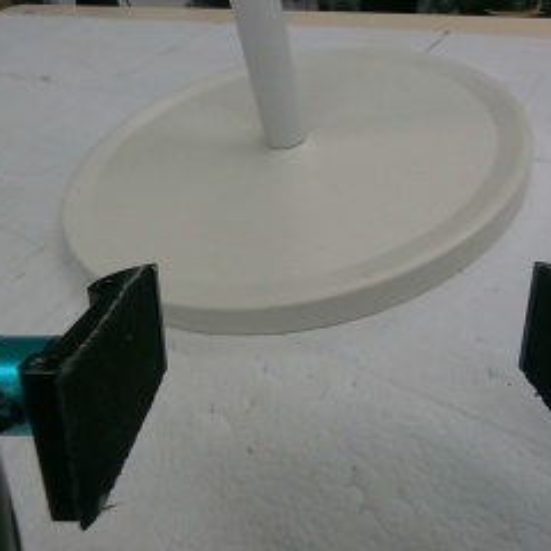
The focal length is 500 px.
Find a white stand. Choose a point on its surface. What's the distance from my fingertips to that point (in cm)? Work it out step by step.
Where the fingertips would meet: pixel (330, 304), depth ≈ 11.2 cm
White stand: pixel (306, 235), depth ≈ 17.4 cm
Ahead = object depth - fingertip depth = 17.4 - 11.2 = 6.2 cm
Right of the fingertips ≈ -0.3 cm
Down from the fingertips ≈ -2.0 cm
Straight-line distance = sqrt(ahead^2 + right^2 + down^2) = sqrt(6.2^2 + (-0.3)^2 + (-2.0)^2) = 6.5 cm
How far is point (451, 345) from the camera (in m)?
0.144
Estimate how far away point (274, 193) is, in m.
0.197
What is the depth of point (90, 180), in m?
0.232
